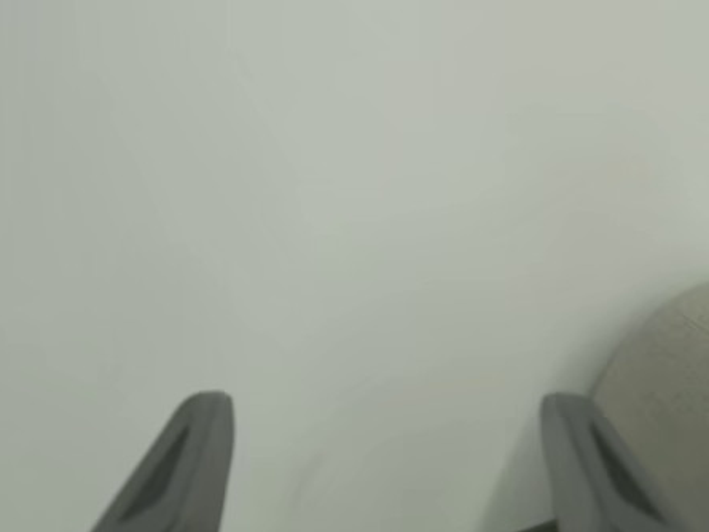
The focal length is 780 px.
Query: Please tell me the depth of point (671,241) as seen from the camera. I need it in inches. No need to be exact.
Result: That's 26 inches.
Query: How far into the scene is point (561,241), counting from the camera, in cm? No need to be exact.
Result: 61 centimeters, roughly.
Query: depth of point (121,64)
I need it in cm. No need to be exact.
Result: Approximately 43 centimeters.
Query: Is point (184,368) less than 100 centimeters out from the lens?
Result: Yep.
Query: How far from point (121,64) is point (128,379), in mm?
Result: The distance is about 194 millimeters.
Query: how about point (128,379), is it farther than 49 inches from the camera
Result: Nope.
